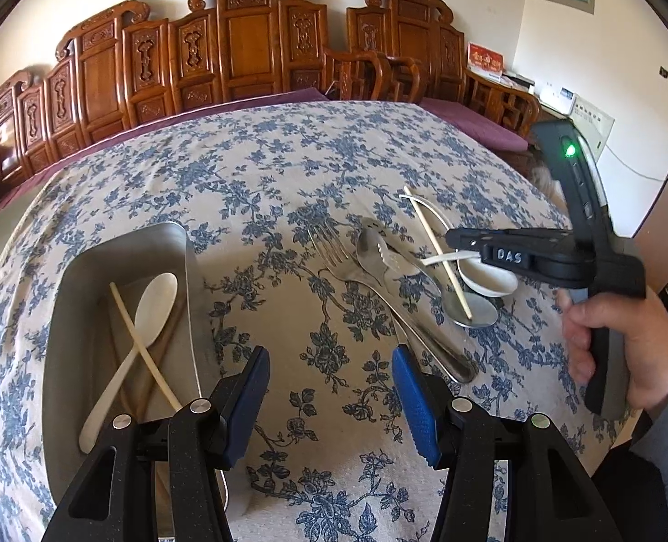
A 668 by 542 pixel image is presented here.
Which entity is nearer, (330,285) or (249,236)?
(330,285)

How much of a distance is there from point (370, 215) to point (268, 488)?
0.862 feet

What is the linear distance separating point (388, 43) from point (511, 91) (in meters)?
0.640

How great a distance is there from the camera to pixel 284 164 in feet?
1.180

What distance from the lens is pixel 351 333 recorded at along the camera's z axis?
19.9cm

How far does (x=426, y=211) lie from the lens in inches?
12.14

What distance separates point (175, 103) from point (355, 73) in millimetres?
771

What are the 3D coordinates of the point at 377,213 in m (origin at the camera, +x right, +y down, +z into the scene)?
(0.047, -0.062, 0.296)

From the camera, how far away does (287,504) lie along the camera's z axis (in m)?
0.118

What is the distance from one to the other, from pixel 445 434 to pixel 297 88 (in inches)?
52.79

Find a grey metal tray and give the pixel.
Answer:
(182, 253)

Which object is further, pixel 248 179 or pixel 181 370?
pixel 248 179

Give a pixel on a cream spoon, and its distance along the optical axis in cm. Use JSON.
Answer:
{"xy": [149, 308], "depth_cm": 17.7}

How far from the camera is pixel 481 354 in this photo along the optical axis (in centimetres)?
19.1

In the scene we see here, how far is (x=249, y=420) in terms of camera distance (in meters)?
0.082

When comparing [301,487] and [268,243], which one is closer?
[301,487]

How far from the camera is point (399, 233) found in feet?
0.907

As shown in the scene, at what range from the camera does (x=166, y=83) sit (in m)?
0.844

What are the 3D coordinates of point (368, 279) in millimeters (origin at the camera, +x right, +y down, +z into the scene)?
(29, 7, 234)
